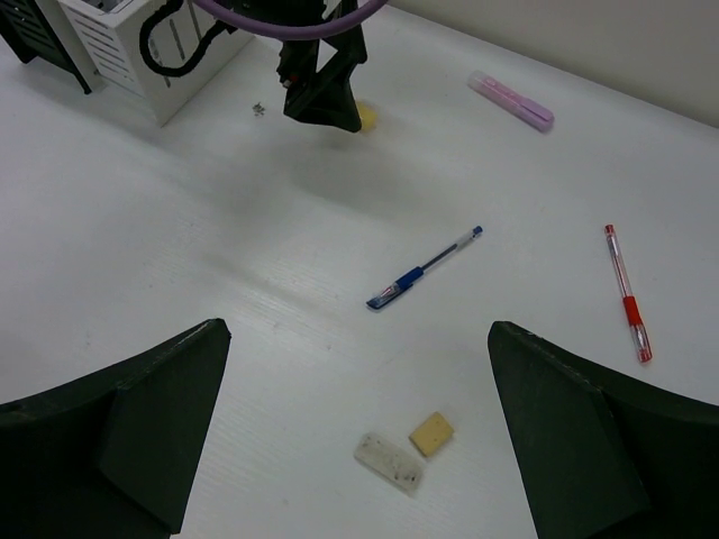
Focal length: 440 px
Is the camera closer to the spot at pixel (183,347) than to the black organizer at (34,34)? Answer: Yes
Measured from the camera, is the slatted white organizer at (125,46) farther than the spot at pixel (606,115)? Answer: No
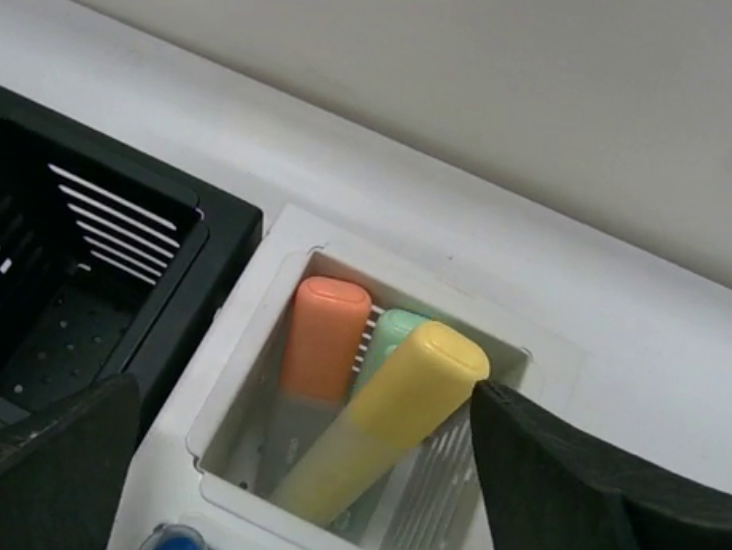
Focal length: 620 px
Is the camera closer to the orange-capped at (327,337) than to the spot at pixel (80,69)? Answer: Yes
Measured from the camera, is the spot at pixel (134,515) farther than the spot at pixel (610,207)? Answer: No
